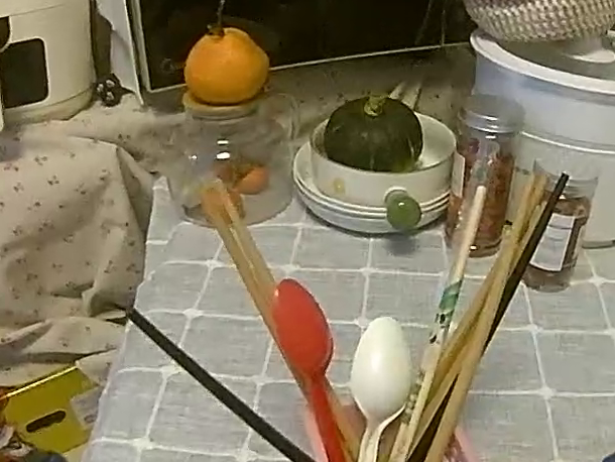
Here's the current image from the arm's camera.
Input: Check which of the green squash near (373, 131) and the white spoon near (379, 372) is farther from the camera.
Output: the green squash
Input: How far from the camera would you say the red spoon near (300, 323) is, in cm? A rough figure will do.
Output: about 27 centimeters
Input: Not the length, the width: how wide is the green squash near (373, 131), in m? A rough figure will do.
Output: about 0.10 meters
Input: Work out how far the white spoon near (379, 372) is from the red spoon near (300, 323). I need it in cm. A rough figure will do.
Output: about 6 centimeters
